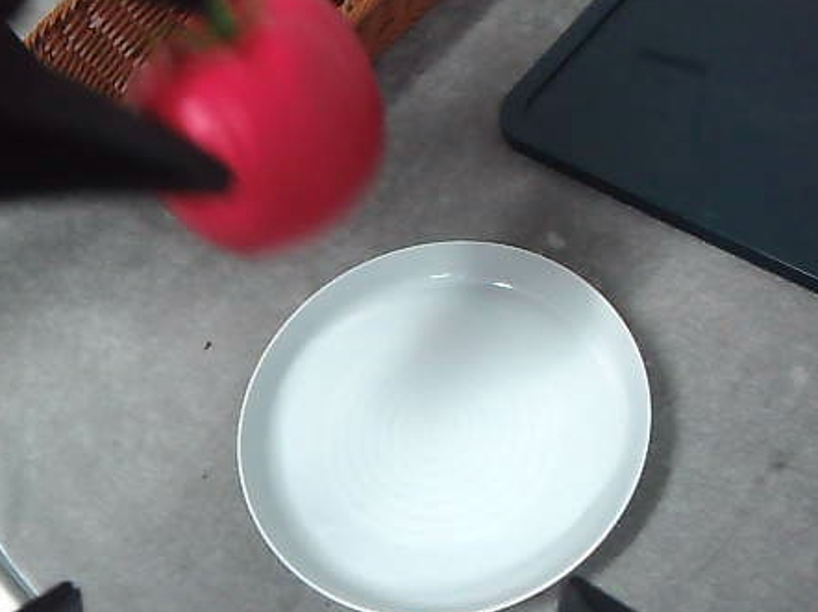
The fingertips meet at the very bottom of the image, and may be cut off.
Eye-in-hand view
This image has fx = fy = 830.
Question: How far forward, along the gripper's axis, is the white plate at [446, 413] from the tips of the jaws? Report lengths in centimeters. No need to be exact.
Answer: 26 centimeters

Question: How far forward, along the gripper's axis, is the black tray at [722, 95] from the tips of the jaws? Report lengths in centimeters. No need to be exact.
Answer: 33 centimeters

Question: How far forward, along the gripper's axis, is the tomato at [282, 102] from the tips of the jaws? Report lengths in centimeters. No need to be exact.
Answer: 13 centimeters

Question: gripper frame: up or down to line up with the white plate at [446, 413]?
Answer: down

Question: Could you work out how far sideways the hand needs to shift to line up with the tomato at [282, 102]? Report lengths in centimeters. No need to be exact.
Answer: 1 centimeter to the left

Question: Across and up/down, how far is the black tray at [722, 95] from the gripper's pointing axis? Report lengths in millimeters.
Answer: 196 millimeters to the right and 66 millimeters up

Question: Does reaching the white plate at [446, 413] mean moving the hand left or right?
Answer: right

